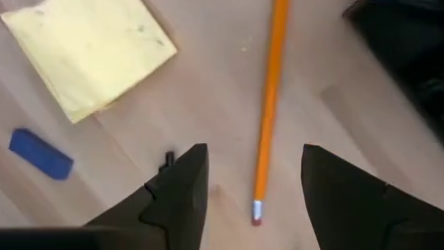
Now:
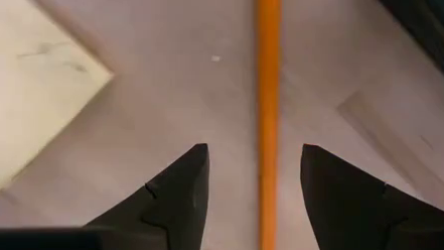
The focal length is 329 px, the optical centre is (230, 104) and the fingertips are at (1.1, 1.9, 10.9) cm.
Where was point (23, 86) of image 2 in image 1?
[125, 48]
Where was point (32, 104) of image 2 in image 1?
[128, 60]
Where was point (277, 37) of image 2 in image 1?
[283, 40]
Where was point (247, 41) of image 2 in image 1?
[264, 40]
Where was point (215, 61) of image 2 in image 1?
[243, 51]
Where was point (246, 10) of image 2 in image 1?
[265, 20]
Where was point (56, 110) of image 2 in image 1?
[142, 65]
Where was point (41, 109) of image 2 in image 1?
[132, 64]
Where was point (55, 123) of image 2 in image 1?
[139, 74]
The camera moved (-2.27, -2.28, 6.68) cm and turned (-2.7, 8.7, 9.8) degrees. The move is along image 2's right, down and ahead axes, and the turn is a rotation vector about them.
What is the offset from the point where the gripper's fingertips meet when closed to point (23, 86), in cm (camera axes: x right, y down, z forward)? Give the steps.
In image 1: (125, 48)
Lens distortion: small
Without the rotation = (125, 48) rotated by (2.7, -8.7, -9.8) degrees = (55, 52)
Parallax in y = 52 - 86 = -34 px
Pixels from centre = 52 - 104 = -52 px
Depth = (focal length * move down - pixels from centre * move ahead) / parallax = (329 * (-2.28) - (-52) * 6.68) / (-34) = (-750.12 - (-347.36)) / (-34) = -402.76 / (-34) = 11.8 cm
Right of the camera = (x - centre x) * depth / focal length = (23 - 230) * 11.8 / 329 = -7.4 cm
Down from the camera = (y - centre y) * depth / focal length = (86 - 104) * 11.8 / 329 = -0.6 cm
From the fingertips = (right, down, depth) - fingertips = (-7.4, -0.6, 11.8) - (1.1, 1.9, 10.9) = (-8.5, -2.5, 0.9) cm
Is that point where the fingertips would close? no
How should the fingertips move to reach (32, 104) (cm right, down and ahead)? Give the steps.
In image 1: (128, 60)
Lens distortion: small
Without the rotation = (128, 60) rotated by (2.7, -8.7, -9.8) degrees = (61, 65)
Parallax in y = 65 - 104 = -39 px
Pixels from centre = 65 - 104 = -39 px
Depth = (focal length * move down - pixels from centre * move ahead) / parallax = (329 * (-2.28) - (-39) * 6.68) / (-39) = (-750.12 - (-260.52)) / (-39) = -489.6 / (-39) = 12.6 cm
Right of the camera = (x - centre x) * depth / focal length = (32 - 230) * 12.6 / 329 = -7.6 cm
Down from the camera = (y - centre y) * depth / focal length = (104 - 104) * 12.6 / 329 = 0.0 cm
From the fingertips = (right, down, depth) - fingertips = (-7.6, 0.0, 12.6) - (1.1, 1.9, 10.9) = (-8.7, -1.9, 1.7) cm
Is that point where the fingertips would close? no
